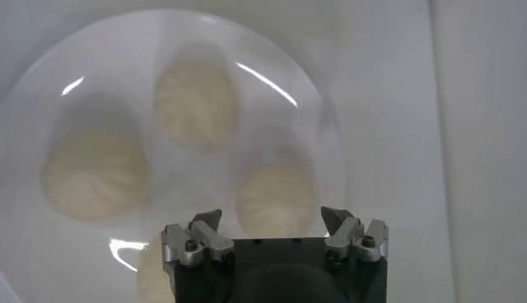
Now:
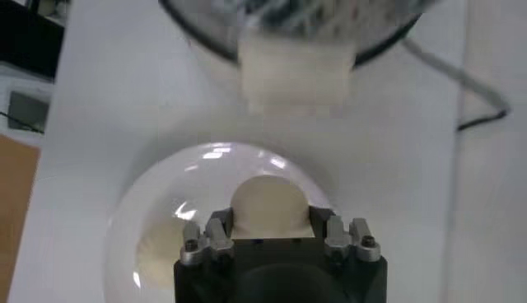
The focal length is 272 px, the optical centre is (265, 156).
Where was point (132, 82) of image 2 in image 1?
out of view
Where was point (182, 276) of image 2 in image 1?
on the gripper
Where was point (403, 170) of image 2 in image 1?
[381, 40]
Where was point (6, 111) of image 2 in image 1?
out of view
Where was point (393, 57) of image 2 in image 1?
out of view
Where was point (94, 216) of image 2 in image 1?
out of view
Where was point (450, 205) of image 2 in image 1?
[435, 74]
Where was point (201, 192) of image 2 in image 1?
[135, 85]
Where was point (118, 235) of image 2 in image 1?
[9, 159]
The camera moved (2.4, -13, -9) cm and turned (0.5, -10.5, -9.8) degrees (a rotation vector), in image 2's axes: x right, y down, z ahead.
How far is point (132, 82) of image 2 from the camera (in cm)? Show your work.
In image 1: out of view, so can't triangulate
Depth by eye ≈ 38.7 cm
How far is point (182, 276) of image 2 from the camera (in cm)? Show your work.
In image 1: it moves with the camera, so can't triangulate
Depth by eye ≈ 13.9 cm
